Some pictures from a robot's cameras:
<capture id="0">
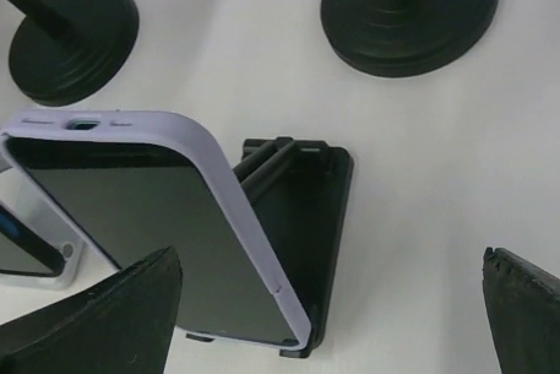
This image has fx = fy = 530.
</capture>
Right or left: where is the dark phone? Left.
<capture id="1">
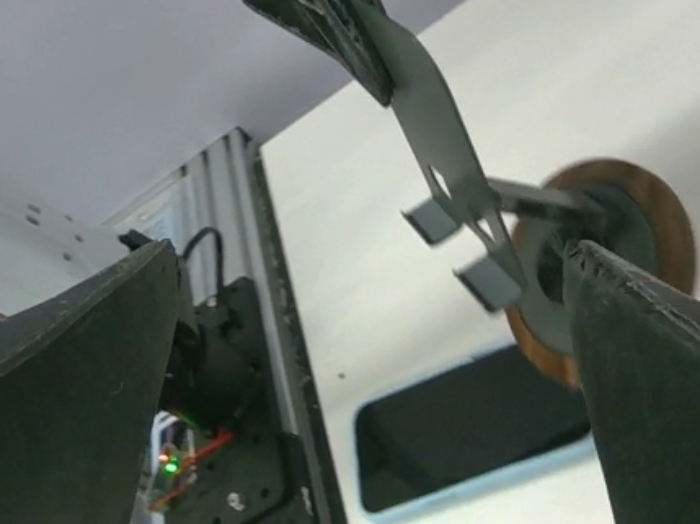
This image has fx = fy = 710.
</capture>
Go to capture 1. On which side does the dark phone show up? Right.
